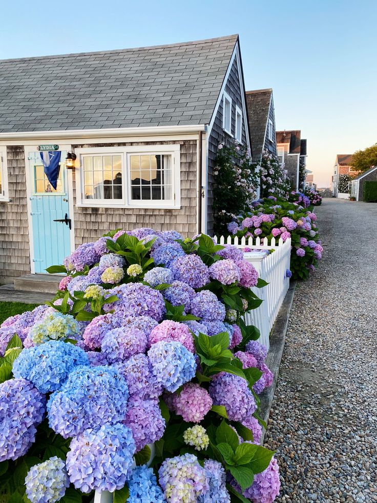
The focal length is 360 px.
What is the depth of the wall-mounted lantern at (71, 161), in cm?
740.2
